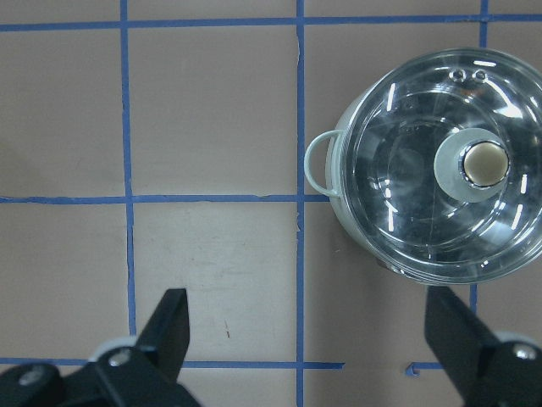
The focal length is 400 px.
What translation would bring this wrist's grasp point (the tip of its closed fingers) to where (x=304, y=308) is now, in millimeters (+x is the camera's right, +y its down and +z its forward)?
(25, 106, 383)

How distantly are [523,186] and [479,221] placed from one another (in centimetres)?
5.7

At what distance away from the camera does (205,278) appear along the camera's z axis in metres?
0.543

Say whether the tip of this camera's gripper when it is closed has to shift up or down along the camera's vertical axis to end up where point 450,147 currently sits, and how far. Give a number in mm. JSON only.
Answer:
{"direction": "up", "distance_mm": 88}

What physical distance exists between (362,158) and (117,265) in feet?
1.181

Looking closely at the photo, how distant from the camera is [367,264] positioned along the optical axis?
53.6 cm

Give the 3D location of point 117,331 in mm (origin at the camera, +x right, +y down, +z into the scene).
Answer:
(-224, 180, 552)

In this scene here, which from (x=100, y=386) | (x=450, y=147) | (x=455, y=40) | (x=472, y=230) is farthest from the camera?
(x=455, y=40)

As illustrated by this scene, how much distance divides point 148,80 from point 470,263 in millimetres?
453

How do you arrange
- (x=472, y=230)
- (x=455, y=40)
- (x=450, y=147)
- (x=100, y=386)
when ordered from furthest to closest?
(x=455, y=40) → (x=472, y=230) → (x=450, y=147) → (x=100, y=386)

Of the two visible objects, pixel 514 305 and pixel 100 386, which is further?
pixel 514 305

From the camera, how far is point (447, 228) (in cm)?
44.3

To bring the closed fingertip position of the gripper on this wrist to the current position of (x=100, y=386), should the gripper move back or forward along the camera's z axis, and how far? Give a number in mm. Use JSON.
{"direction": "back", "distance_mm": 69}

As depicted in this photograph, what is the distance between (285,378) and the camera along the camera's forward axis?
548mm

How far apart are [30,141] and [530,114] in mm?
611

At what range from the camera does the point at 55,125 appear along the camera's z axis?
0.535 meters

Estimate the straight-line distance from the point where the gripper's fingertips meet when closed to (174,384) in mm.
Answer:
85

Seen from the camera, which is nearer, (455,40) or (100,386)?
(100,386)

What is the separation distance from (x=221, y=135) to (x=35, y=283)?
332 mm

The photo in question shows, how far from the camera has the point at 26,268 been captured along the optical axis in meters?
0.549

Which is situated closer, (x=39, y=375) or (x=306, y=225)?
(x=39, y=375)

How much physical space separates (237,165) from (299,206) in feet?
0.326

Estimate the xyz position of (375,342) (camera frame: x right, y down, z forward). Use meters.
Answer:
(0.134, 0.192, 0.542)

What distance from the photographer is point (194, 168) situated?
53.4cm

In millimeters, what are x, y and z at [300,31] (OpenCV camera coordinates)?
(29, -223, 519)

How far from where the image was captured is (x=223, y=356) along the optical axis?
0.549 meters

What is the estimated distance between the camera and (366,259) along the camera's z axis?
53.5 centimetres
